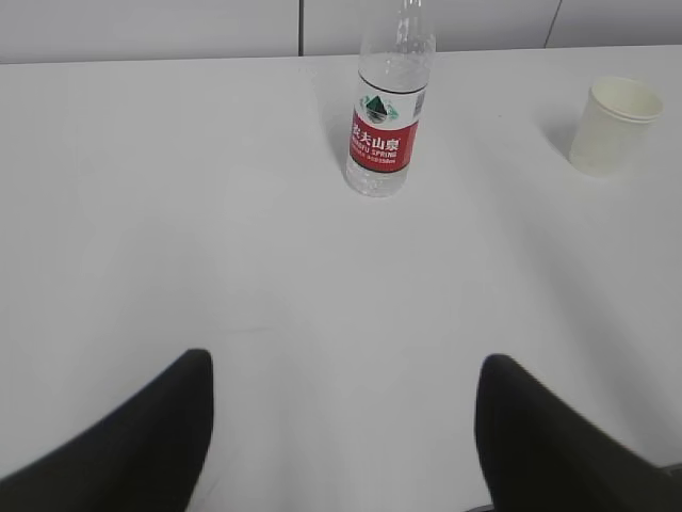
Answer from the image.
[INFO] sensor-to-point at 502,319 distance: 0.434 m.
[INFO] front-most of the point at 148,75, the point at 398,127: The point at 398,127.
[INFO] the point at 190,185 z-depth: 0.519 m.
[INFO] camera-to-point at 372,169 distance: 0.503 m.
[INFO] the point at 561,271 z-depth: 0.476 m.
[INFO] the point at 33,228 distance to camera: 0.463 m.
